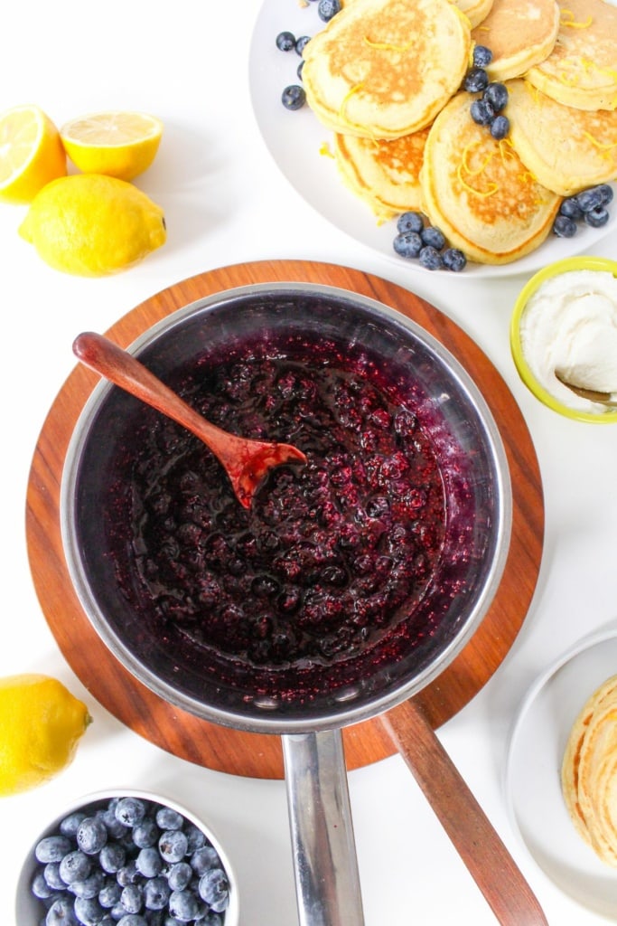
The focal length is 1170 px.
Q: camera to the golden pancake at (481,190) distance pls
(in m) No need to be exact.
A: 0.66 m
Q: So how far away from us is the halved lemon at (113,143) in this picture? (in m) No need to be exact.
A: 0.65 m
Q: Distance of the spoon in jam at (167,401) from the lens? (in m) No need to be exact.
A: 0.58 m
